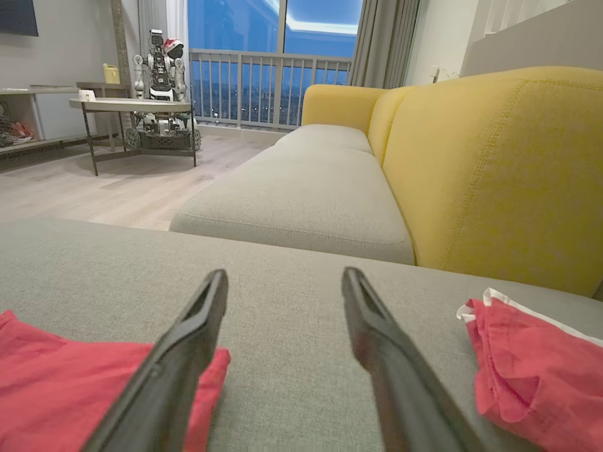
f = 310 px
In camera coordinates, the red garment seen at (4, 383) has a depth of 18.9 centimetres.
Comparing how far pixel (286, 299) and pixel (474, 331) are from the camera, the farther is pixel (286, 299).
The image puts pixel (64, 154) at a depth of 233.1 centimetres.
The range offset of pixel (164, 277) beyond pixel (22, 396) is 18.8 centimetres.
The 3D distance between pixel (64, 154) and the red garment seen at (4, 383) comes to 281.9 centimetres.
